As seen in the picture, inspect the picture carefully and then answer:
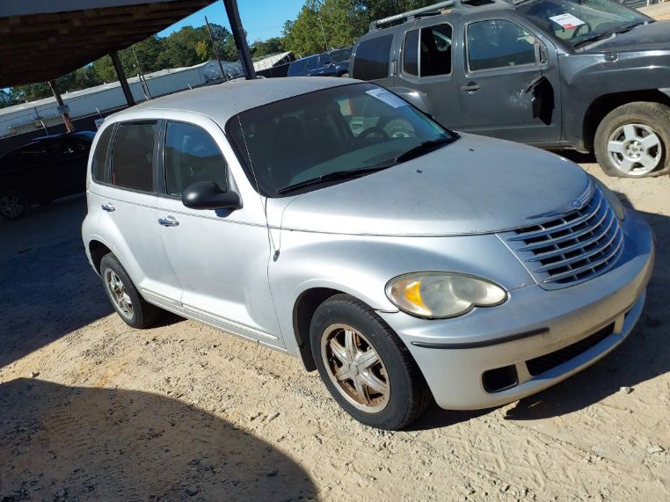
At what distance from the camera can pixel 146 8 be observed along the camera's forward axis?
12.1m

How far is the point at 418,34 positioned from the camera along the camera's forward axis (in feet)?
25.0

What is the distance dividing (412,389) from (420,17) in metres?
6.21

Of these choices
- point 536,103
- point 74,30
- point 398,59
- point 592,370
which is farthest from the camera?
point 74,30

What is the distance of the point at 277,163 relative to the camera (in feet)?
12.1

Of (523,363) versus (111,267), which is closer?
(523,363)

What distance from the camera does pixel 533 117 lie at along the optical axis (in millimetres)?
6590

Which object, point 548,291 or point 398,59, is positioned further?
point 398,59

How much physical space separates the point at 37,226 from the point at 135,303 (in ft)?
27.7

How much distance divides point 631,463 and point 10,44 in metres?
13.8

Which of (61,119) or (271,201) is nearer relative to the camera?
(271,201)

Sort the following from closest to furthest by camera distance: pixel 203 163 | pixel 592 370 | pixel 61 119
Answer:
pixel 592 370 → pixel 203 163 → pixel 61 119

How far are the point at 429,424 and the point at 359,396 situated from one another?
15.2 inches

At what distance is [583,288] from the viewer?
281 centimetres

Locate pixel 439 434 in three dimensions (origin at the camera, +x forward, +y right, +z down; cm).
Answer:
(312, 52, 91)

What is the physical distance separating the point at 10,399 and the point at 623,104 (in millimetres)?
5902

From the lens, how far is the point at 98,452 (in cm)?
373

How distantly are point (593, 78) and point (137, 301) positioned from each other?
461 centimetres

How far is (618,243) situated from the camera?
3.13 metres

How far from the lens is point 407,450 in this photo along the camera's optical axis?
3057 millimetres

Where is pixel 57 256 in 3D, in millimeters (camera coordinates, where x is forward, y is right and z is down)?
(9230, -4015, 77)

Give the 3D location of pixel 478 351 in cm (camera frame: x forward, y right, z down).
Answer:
(267, 61, 43)

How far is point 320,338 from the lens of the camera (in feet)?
10.6
